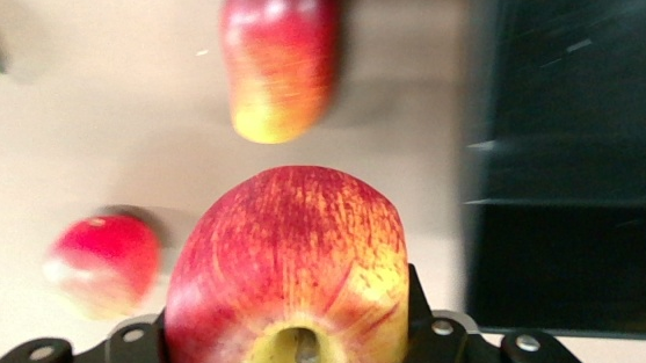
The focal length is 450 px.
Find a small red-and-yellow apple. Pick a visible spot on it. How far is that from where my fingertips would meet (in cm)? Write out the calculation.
Where the fingertips would meet: pixel (304, 285), depth ~ 16.4 cm
Small red-and-yellow apple: pixel (289, 292), depth ~ 10.8 cm
Ahead = object depth - fingertip depth = 10.8 - 16.4 = -5.6 cm
Right of the fingertips ~ 0.0 cm
Down from the fingertips ~ -1.9 cm
Straight-line distance = sqrt(ahead**2 + right**2 + down**2) = sqrt((-5.6)**2 + 0.0**2 + (-1.9)**2) = 5.9 cm
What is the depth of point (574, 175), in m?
0.303
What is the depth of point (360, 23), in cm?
27.7
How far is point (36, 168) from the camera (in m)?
0.362
